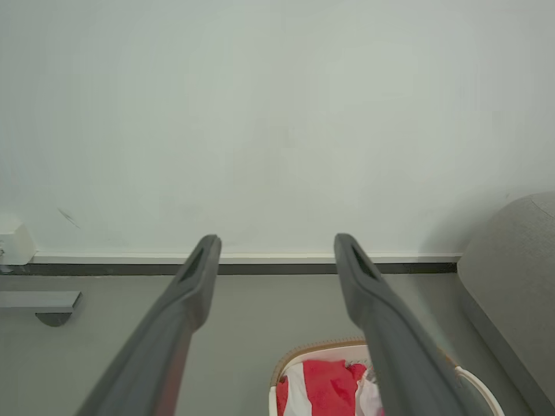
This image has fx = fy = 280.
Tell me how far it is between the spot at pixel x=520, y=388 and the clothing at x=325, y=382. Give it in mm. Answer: 411 mm.
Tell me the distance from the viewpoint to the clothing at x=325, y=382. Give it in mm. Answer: 386 mm.
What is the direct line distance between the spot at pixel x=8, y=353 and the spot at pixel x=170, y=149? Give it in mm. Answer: 518 mm.
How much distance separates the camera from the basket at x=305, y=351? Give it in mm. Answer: 427 mm.
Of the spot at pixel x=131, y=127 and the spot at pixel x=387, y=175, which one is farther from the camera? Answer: The spot at pixel x=387, y=175.
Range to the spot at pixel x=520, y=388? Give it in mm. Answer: 497 mm.
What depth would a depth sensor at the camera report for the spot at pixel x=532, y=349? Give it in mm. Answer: 463 mm.
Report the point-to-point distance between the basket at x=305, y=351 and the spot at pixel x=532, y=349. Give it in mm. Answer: 395 mm.
